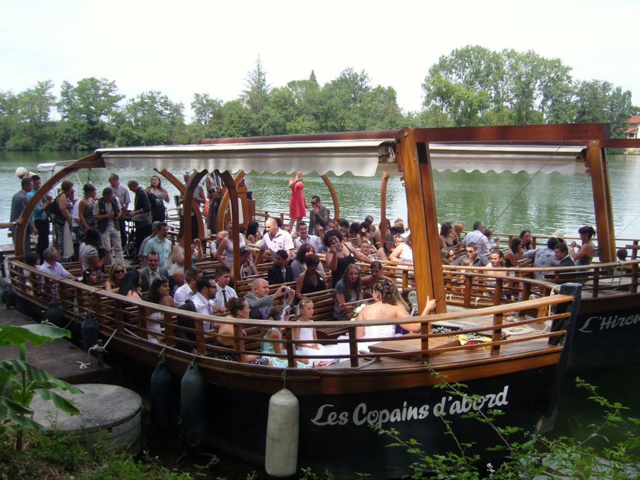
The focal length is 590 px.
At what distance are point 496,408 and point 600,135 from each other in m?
2.87

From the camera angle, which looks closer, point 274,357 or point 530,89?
point 274,357

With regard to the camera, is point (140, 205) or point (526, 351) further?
point (140, 205)

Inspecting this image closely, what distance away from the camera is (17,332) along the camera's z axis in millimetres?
5020

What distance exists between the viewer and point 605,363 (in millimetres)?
8961

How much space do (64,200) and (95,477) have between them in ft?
22.6

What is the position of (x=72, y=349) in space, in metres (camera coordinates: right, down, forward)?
(-3.17, 1.40, 7.61)

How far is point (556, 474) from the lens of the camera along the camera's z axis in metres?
4.55

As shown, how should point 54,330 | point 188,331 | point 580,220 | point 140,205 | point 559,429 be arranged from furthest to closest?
point 580,220 → point 140,205 → point 559,429 → point 188,331 → point 54,330

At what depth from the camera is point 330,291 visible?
8.33 metres

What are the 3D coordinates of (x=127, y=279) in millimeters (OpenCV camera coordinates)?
(-2370, 482, 7324)

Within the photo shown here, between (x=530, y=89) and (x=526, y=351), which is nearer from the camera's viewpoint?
(x=526, y=351)

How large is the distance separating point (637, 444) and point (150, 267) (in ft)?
20.6

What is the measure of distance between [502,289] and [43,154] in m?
63.8

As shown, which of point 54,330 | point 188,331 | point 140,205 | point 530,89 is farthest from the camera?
point 530,89

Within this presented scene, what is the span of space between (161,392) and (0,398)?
188cm

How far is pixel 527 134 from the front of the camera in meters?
5.89

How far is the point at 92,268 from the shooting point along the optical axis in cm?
858

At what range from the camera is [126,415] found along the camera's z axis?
19.2 ft

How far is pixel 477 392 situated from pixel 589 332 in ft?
13.6

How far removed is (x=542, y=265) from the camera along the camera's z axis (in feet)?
30.8

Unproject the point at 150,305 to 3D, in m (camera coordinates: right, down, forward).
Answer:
(-1.82, 0.70, 6.38)

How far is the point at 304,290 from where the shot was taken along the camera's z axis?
27.1ft
